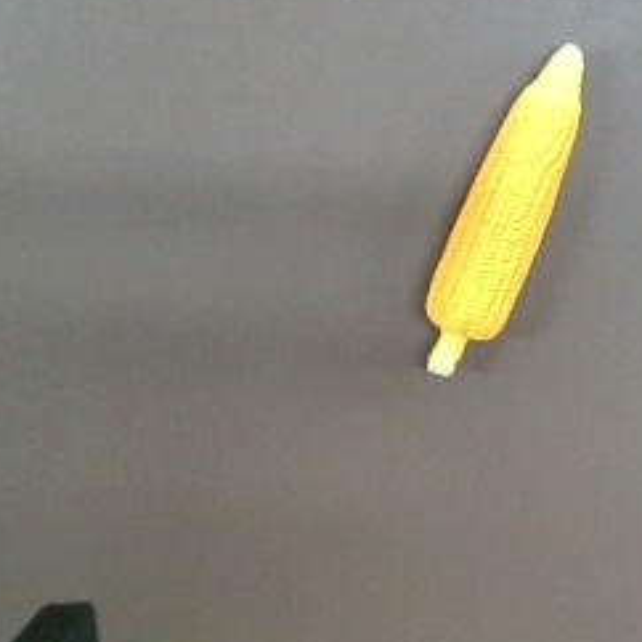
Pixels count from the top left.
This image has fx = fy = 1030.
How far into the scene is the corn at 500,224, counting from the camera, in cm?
58.9
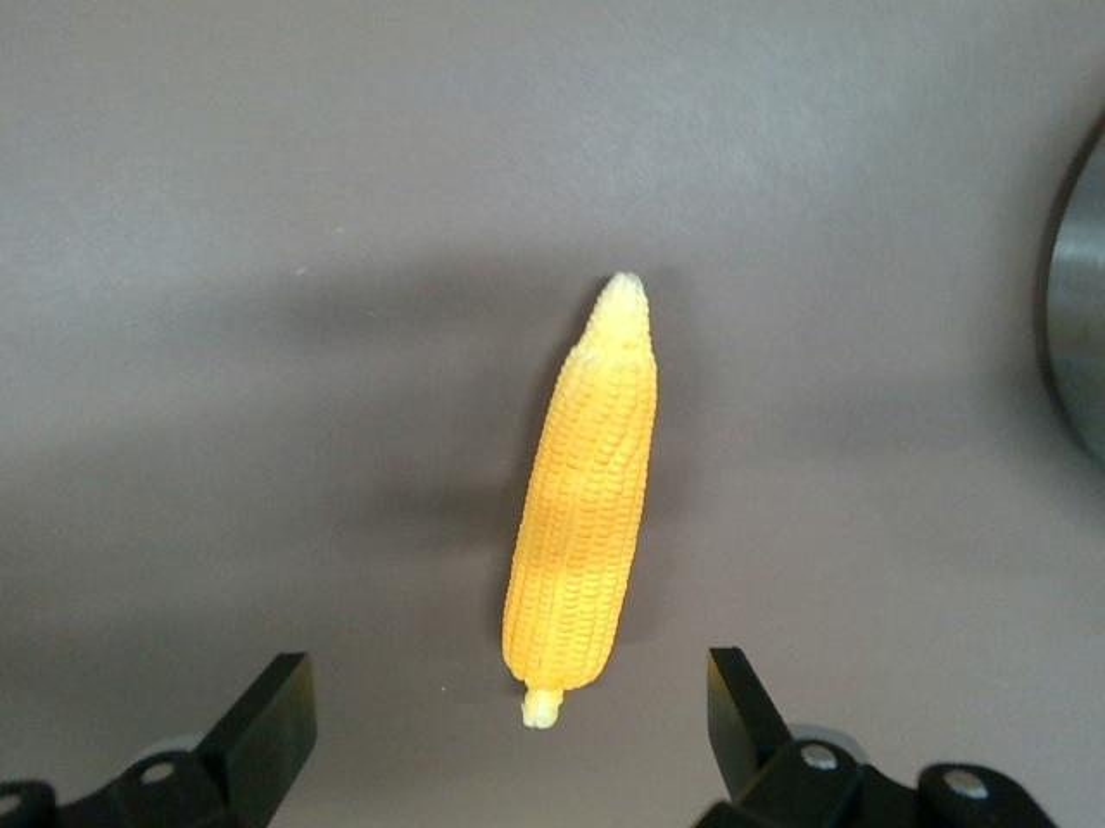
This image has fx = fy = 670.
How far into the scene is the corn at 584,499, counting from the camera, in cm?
26.2
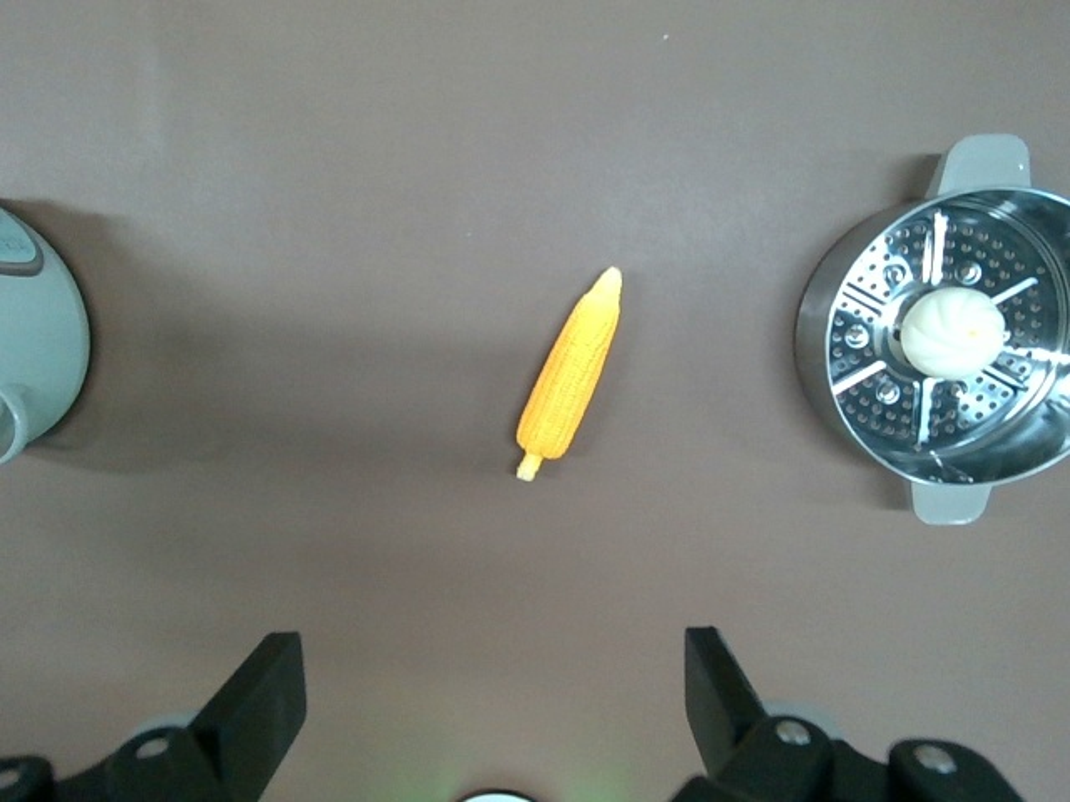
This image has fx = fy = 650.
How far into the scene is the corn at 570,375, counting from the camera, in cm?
56.9
